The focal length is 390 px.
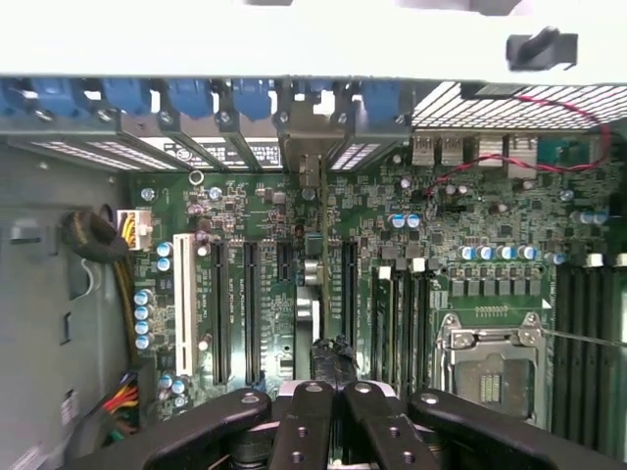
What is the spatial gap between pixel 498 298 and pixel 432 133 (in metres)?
0.12

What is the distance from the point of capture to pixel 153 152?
175mm

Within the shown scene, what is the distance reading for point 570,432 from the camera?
259mm

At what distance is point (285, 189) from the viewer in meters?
0.24

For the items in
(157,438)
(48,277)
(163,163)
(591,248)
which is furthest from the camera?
(591,248)

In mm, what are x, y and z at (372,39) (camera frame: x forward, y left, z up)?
(94, -15, 49)

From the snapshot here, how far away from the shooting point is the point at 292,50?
0.304 ft

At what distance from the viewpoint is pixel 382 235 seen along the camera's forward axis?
0.25m

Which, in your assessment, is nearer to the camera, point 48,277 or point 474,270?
point 48,277

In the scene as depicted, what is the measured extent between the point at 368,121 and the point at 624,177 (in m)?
0.22

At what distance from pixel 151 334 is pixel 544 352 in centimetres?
25.7

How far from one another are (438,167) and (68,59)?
0.21m

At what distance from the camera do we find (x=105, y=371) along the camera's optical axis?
219mm

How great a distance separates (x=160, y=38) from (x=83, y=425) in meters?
0.18

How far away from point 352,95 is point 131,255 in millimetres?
171

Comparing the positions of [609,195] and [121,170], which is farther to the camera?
[609,195]

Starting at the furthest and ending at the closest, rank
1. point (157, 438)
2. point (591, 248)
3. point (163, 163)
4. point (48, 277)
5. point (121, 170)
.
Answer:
point (591, 248) > point (121, 170) > point (163, 163) > point (48, 277) > point (157, 438)

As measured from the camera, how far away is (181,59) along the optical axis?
0.301 feet

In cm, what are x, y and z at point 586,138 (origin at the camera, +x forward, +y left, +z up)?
(22.3, -16.0, 5.9)

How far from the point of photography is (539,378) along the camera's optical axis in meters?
0.26

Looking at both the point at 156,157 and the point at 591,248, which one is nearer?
the point at 156,157

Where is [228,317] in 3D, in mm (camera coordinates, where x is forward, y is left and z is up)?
(245, 53, -50)

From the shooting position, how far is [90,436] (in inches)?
7.24
